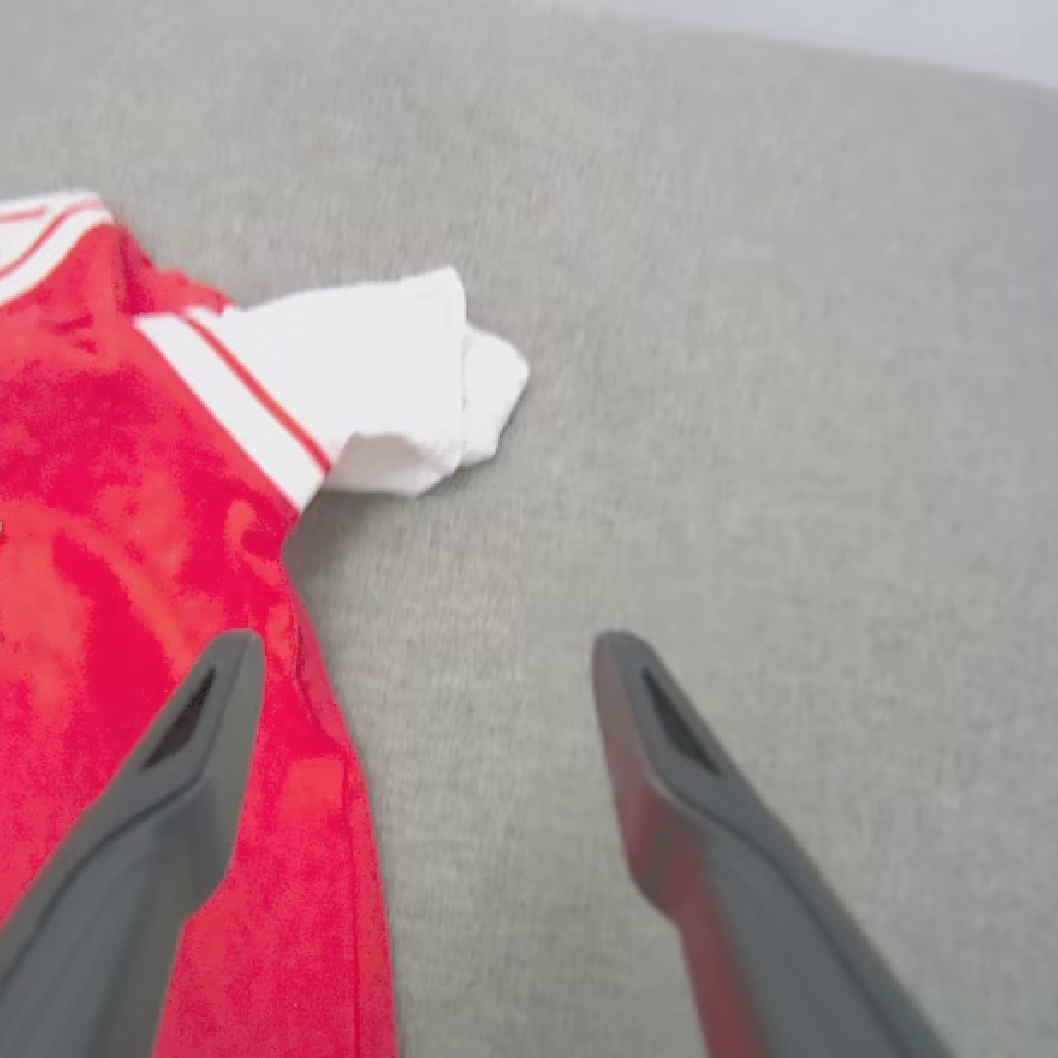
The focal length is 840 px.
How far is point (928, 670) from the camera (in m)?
0.235
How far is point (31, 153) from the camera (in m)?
0.304
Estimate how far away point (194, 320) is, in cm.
20.4
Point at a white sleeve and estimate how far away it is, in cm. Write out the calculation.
Position in the image: (351, 379)
Endpoints: (323, 290), (357, 490)
Apparent size = √((357 − 323)² + (490 − 290)²) = 203 px
Physical size ≈ 5.5 cm
Depth = focal length × physical size / apparent size = 840 × 5.5 / 203 = 22.8 cm
